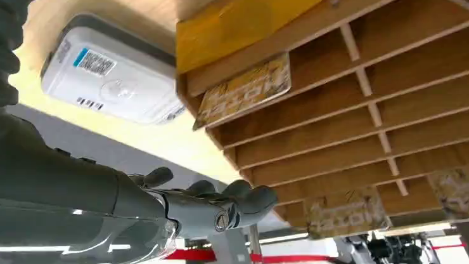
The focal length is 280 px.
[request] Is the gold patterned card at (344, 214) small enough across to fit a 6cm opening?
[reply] yes
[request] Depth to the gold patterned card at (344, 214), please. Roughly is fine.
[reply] 0.20m
